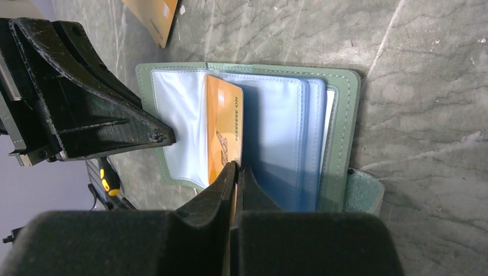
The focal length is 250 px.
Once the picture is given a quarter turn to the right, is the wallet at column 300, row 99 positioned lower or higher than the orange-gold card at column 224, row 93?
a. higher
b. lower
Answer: b
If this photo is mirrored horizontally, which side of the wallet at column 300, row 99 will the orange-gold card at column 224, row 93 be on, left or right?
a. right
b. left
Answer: a
